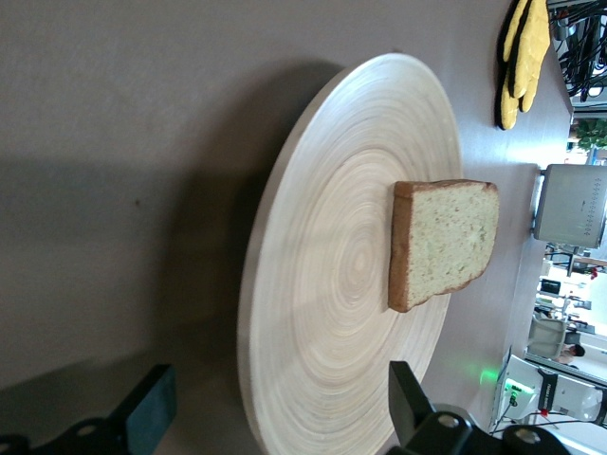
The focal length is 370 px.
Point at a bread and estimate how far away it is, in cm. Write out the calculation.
Location: (443, 220)
Endpoints: (440, 292), (447, 180)
Size in pixels = sqrt((447 - 440)^2 + (292 - 180)^2) = 112 px
True size ≈ 10.7 cm
Distance = focal length * true size / size in pixels = 370 * 10.7 / 112 = 35.3 cm
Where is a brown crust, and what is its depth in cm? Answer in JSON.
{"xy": [403, 189], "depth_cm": 30.5}
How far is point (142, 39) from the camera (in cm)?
14.2
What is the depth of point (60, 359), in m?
0.14
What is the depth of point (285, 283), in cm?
20.1
